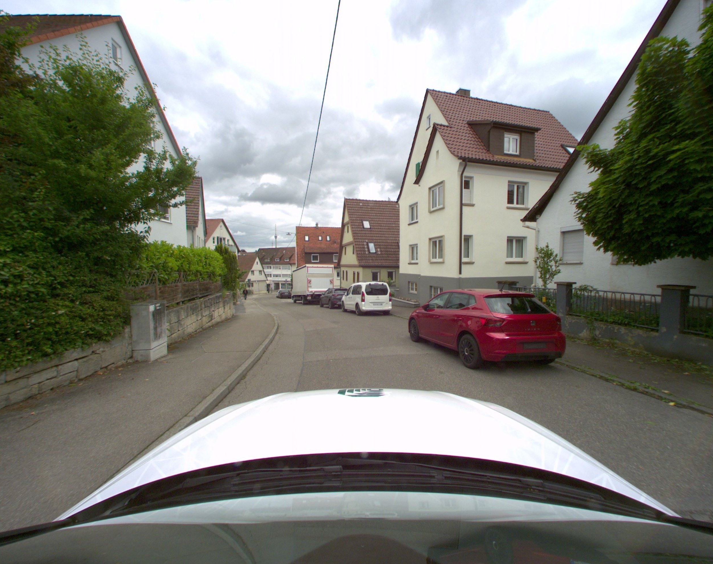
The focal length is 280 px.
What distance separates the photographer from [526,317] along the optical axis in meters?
4.67

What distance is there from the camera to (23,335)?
335 centimetres

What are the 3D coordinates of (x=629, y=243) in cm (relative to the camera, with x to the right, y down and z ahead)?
(504, -70, 513)

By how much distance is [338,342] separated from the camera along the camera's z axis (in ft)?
25.4

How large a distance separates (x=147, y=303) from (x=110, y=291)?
834 mm

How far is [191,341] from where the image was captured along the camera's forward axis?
740cm

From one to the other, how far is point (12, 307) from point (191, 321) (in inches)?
204

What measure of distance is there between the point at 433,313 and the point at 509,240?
1110 cm

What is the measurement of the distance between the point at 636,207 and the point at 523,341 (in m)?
2.87

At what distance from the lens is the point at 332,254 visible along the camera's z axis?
45.6 m

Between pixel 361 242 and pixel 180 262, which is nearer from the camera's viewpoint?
pixel 180 262

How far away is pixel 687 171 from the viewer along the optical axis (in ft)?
12.6

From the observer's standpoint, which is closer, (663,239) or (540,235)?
(663,239)

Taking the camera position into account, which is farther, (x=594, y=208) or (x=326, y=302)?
(x=326, y=302)

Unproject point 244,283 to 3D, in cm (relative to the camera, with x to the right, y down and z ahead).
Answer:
(-2606, 39, 6510)

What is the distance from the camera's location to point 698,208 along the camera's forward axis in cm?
389

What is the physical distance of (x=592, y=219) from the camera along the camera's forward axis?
5.64m

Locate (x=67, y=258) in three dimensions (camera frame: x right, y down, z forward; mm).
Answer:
(-4264, -347, 4120)

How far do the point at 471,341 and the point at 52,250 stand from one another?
21.3 feet

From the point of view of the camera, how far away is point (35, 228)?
3507 mm

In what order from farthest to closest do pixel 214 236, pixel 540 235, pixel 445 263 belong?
pixel 214 236
pixel 445 263
pixel 540 235

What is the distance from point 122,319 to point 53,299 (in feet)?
4.29

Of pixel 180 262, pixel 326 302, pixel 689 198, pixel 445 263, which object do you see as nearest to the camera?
pixel 689 198
